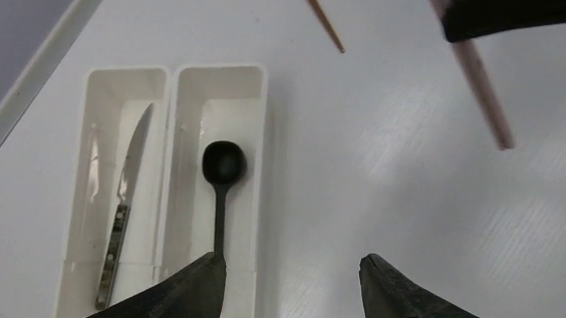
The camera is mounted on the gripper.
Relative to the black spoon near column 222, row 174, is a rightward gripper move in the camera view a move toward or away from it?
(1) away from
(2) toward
(1) away from

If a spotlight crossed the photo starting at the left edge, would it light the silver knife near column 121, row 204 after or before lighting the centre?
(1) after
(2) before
(2) before

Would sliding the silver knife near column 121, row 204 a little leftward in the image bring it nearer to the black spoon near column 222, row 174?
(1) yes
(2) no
(2) no

